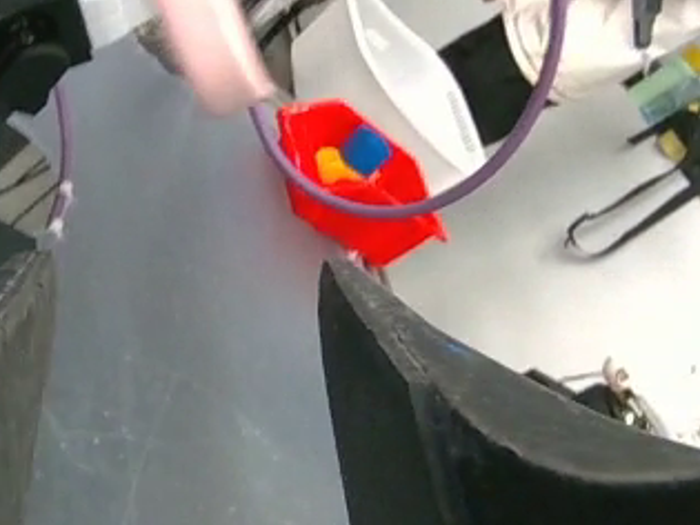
What's the z-distance of point [470, 259] from the camera? Measure in metres. Roughly is fine. -> Roughly 2.5 m
How far is point [532, 219] from me, looking through this camera? Measure in metres. Roughly is fine. -> Roughly 2.5 m
Depth of point [316, 134] from the viewer? Measure in metres. Roughly is fine. -> Roughly 0.9 m
For this image, determine the depth of point [507, 308]. Measure in metres. Roughly is fine. -> Roughly 2.4 m
how far is point [507, 308] from point [347, 196] in real life
Measure in metres. Roughly is fine. -> Roughly 1.7 m
Report the depth value at point [347, 196]. Measure in metres. Roughly is fine. -> Roughly 0.9 m
